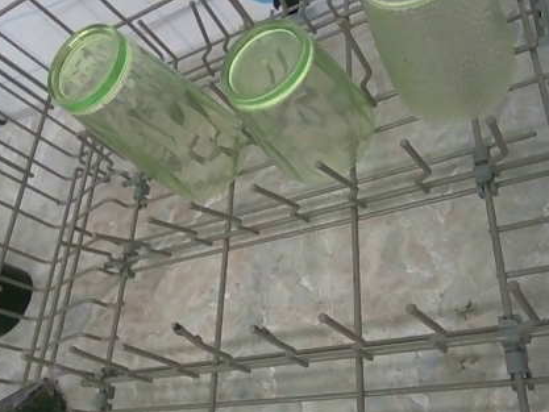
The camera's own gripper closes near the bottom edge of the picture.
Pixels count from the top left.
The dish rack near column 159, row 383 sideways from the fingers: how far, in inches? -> left by 4.8 in
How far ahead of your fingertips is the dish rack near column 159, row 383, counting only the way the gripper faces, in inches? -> 9.8 in
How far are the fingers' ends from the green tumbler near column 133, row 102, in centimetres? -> 27.9 cm
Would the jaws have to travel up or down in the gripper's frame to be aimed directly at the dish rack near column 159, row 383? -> down
